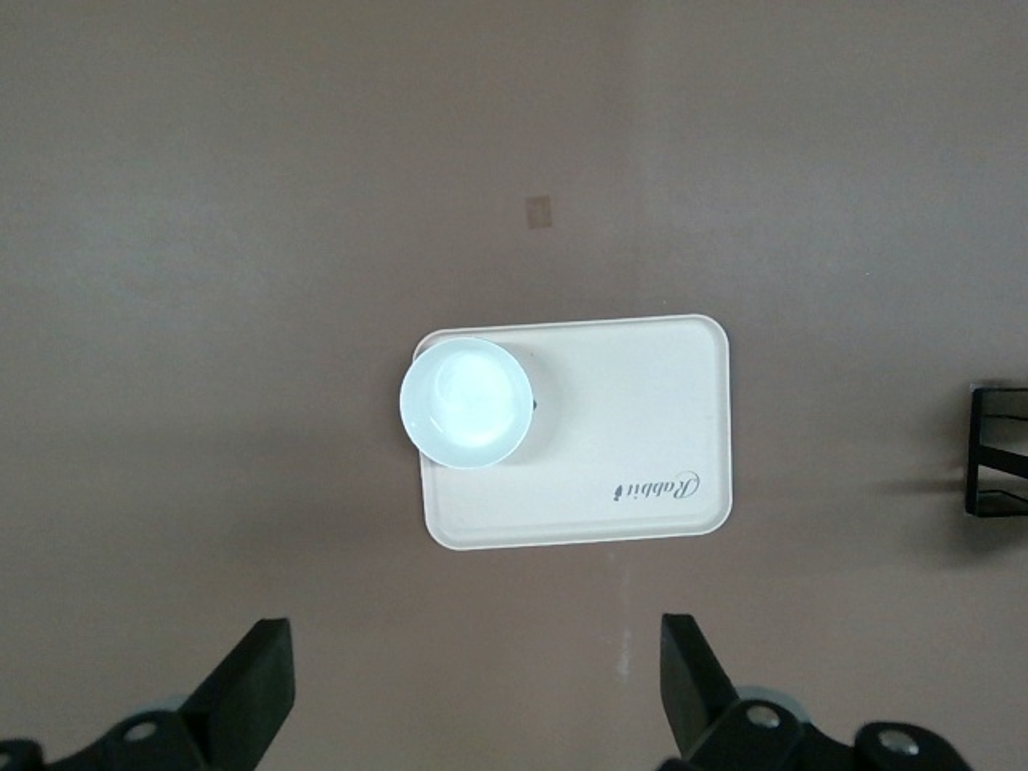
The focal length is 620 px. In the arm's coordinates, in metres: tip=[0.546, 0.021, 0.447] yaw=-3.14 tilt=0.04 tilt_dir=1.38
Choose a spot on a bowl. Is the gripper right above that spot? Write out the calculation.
Bowl: at (466, 392)
Spot straight below the gripper: (512, 400)
Error right in the picture ≈ -0.044 m
Error up in the picture ≈ 0.006 m
Picture right, in the arm's axes = (cos(yaw), sin(yaw)) = (cos(-3.14), sin(-3.14)) = (-1.000, -0.002)
Picture up, in the arm's axes = (-sin(yaw), cos(yaw)) = (0.002, -1.000)
Move = error right * picture right + error up * picture up = -0.044 * (-1.000, -0.002) + 0.006 * (0.002, -1.000) = (0.044, -0.006) m
Target = tip + move = (0.546, 0.021) + (0.044, -0.006) = (0.590, 0.015) m
Length of the move = sqrt(0.044^2 + (-0.006)^2) = 0.044 m
Lined up (within 0.02 m)? 0.044 >= 0.02, so no
